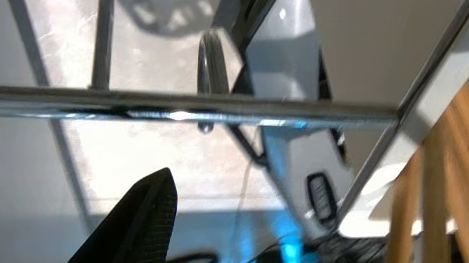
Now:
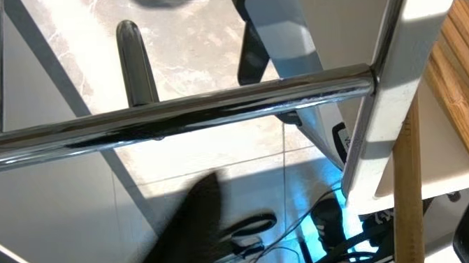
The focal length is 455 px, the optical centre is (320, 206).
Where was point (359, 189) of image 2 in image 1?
[359, 206]
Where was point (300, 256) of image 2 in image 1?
out of view
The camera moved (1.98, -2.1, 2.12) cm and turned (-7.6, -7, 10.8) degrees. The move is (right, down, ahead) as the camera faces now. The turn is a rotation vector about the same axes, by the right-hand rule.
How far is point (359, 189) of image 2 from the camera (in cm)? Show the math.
In image 1: (359, 206)
Lens distortion: small
Corrected for the turn = (359, 206) rotated by (7.6, 7, -10.8) degrees = (410, 132)
Disparity in y = 132 − 189 = -57 px
Pixels from centre = 132 − 206 = -74 px
Depth = (focal length × move down − pixels from centre × move ahead) ÷ disparity = (455 × (-2.1) − (-74) × 2.12) ÷ (-57) = (-955.5 − (-156.88)) ÷ (-57) = -798.62 ÷ (-57) = 14.0 cm
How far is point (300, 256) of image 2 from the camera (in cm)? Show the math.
In image 1: out of view, so can't triangulate
Estimated depth ≈ 193.3 cm
